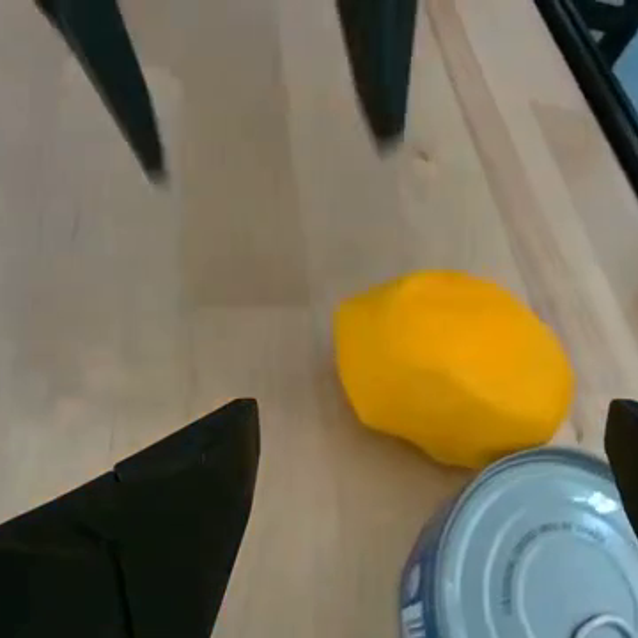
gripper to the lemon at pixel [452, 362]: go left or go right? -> Easy: right.
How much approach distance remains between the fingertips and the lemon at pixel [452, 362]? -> That'd be 6.7 cm.
